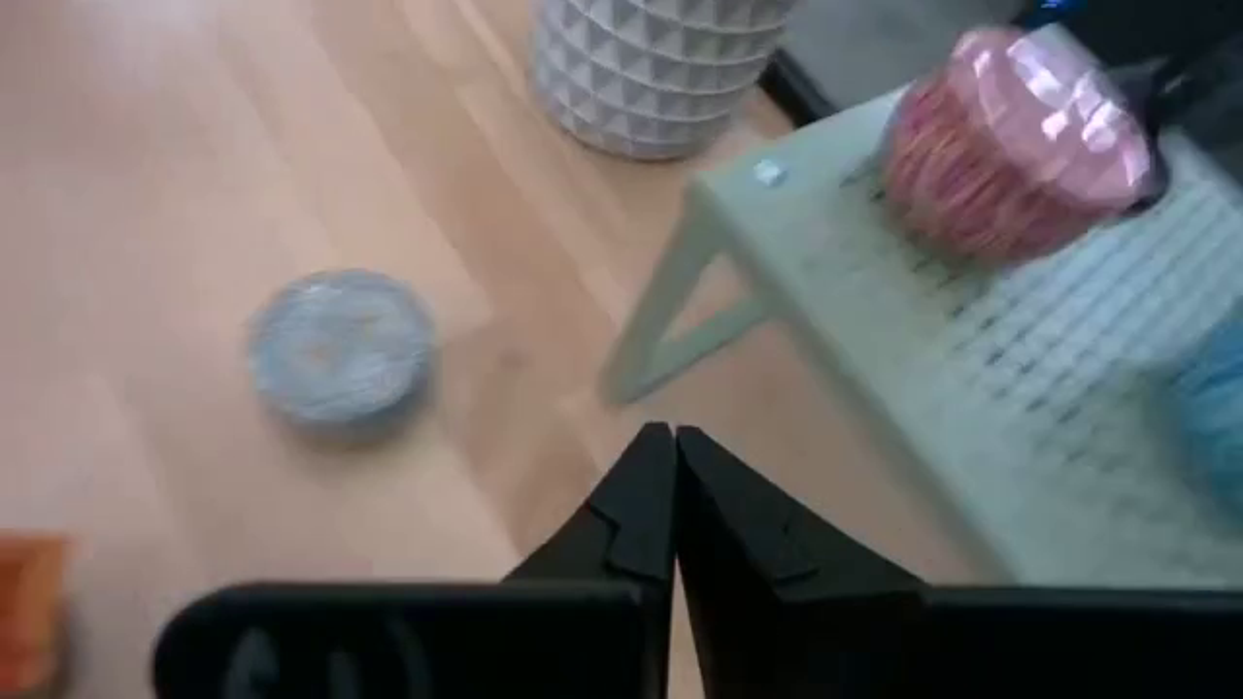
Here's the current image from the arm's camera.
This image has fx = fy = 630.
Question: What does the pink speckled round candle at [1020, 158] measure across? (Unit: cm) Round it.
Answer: Best guess: 7 cm.

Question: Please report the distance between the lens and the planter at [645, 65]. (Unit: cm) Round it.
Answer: 30 cm, roughly.

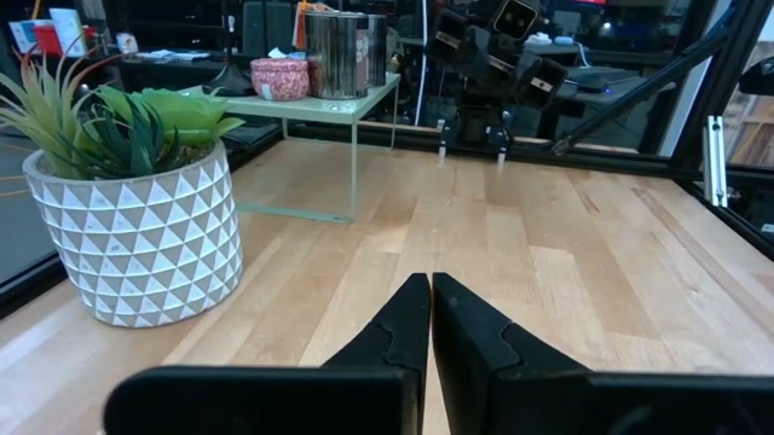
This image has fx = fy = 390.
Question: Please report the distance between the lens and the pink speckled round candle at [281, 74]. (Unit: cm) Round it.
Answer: 42 cm, roughly.

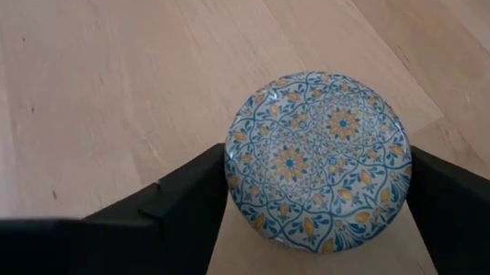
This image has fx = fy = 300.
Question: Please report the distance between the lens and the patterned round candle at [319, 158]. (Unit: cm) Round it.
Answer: 10 cm, roughly.

